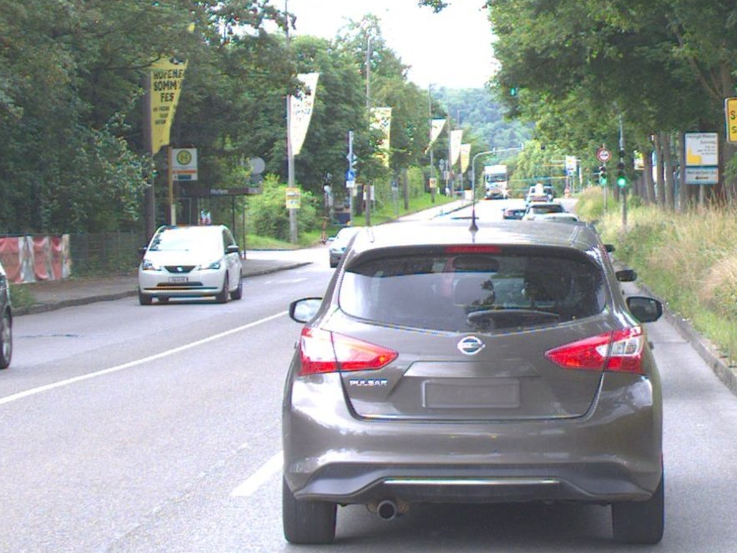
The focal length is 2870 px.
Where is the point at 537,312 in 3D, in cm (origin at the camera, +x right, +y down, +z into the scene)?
(75, 16, 1273)

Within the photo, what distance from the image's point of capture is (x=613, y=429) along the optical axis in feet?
40.9

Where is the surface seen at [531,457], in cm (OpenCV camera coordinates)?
(70, 78, 1238)

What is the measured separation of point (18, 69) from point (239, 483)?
34.5m

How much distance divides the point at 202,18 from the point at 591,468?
56.2 m

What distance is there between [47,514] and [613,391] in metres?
3.81

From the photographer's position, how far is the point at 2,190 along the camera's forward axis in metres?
61.3

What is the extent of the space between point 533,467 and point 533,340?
56 centimetres

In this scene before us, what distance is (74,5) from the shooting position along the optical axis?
170 feet

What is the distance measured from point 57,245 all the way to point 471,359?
50.9 metres

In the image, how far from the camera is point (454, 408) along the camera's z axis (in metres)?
12.6

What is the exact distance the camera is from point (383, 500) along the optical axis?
12.4m

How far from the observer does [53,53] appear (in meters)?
52.3

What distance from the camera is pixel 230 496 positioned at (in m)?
16.0

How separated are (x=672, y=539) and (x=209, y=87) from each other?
222 ft

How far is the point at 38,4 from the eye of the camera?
5082 centimetres

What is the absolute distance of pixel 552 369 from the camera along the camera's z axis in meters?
12.5

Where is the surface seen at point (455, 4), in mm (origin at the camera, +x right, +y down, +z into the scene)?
(1517, -4749, 50369)
